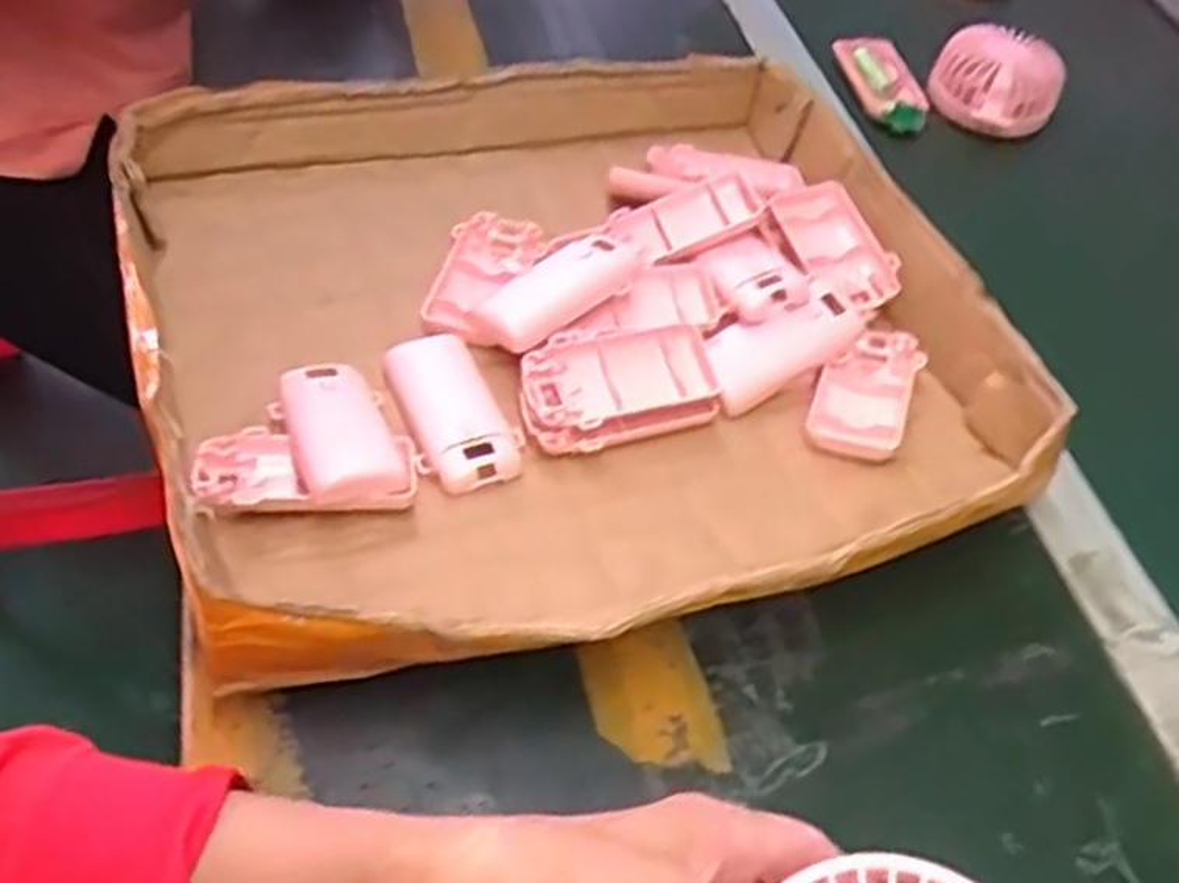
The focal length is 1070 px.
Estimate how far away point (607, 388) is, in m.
0.521
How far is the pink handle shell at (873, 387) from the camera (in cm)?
55.7
